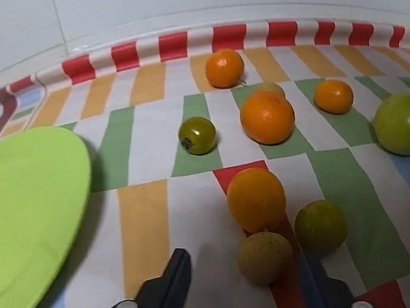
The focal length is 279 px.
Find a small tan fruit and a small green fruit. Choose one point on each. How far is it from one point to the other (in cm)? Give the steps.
Small tan fruit: at (264, 256), depth ≈ 12.6 cm
Small green fruit: at (320, 226), depth ≈ 13.5 cm
Gap across the image ≈ 3.2 cm
Depth gap = 13.5 - 12.6 = 0.9 cm
Straight-line distance = √(gap across the image² + depth gap²) = √(3.2² + 0.9²) = 3.3 cm
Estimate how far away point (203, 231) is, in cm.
16.0
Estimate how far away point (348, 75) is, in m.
0.297
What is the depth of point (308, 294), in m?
0.096
